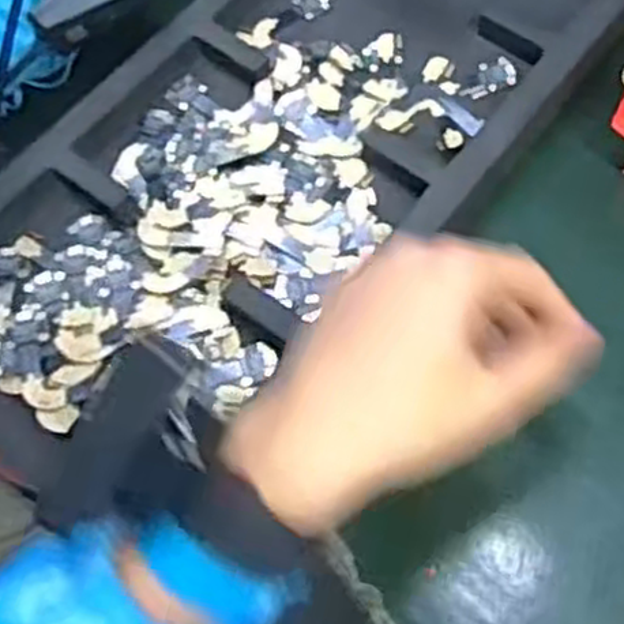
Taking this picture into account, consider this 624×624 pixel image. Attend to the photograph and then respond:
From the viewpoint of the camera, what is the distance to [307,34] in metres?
0.593

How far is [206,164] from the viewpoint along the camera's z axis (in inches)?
21.91

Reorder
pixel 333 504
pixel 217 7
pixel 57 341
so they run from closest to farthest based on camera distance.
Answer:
pixel 333 504
pixel 57 341
pixel 217 7

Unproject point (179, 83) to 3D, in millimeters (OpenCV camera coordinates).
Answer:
(-80, -140, 589)

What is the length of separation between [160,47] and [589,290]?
0.970ft

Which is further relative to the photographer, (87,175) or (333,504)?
(87,175)

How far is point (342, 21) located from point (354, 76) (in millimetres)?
49

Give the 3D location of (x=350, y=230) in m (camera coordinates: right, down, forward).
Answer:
(0.022, -0.045, 0.532)

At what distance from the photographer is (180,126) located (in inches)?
22.69

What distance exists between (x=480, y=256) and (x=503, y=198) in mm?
163

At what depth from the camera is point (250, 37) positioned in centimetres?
59.1

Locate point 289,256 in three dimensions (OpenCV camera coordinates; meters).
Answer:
(-0.011, -0.031, 0.530)

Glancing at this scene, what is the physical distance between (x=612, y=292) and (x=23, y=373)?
307 mm

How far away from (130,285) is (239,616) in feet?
0.712

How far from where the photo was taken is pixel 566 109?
553 millimetres

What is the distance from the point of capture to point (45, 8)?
21.83 inches

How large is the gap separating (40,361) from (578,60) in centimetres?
33.8

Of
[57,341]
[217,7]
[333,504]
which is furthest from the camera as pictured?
[217,7]

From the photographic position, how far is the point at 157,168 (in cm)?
56.3

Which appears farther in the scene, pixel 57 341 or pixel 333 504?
pixel 57 341

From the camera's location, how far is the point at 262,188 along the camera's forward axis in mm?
541

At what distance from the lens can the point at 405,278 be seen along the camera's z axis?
37.2cm

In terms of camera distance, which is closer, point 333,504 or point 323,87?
point 333,504
